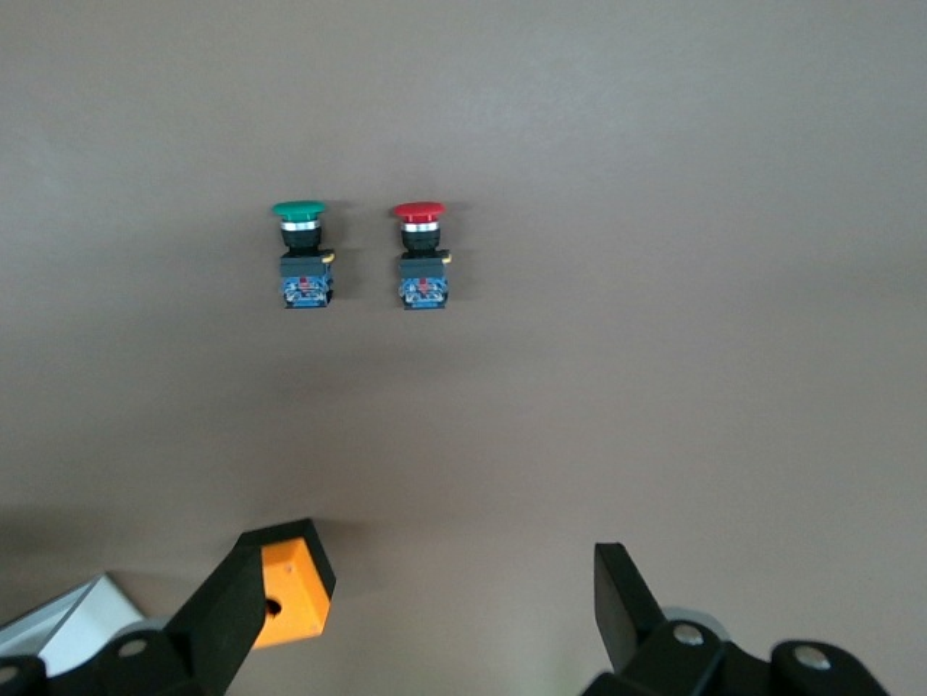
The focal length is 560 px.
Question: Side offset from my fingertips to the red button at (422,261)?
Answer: Left 20 mm.

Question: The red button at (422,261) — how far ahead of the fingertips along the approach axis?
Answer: 269 mm.

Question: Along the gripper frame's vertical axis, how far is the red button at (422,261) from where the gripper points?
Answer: Up 95 mm.

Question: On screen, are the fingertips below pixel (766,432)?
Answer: Yes.

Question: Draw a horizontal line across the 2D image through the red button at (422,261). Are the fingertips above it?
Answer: No.

